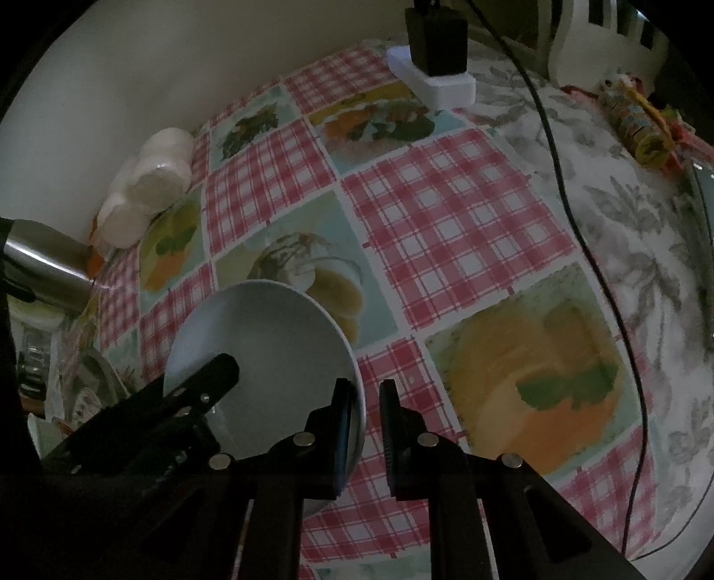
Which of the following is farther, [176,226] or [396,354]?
[176,226]

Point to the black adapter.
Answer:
[440, 43]

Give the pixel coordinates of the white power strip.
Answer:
(440, 82)

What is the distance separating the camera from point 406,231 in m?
0.166

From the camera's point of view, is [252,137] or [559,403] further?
[252,137]

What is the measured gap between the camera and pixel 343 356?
13.1cm

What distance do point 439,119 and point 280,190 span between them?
148 mm

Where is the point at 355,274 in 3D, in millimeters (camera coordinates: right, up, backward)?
(-4, 25, -168)

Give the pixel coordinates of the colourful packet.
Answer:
(633,118)

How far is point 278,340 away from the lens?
0.488ft

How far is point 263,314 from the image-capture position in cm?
14.6

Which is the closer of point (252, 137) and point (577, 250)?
point (577, 250)

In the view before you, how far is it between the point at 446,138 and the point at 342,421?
0.208m

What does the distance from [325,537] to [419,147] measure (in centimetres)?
28.3

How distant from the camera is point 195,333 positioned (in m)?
0.138

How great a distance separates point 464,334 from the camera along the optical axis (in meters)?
0.143

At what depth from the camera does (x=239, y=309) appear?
5.66 inches

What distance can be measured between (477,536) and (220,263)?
231mm

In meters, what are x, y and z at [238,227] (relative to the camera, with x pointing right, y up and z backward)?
(-0.103, 0.073, -0.205)

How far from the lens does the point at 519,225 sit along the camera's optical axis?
0.148m
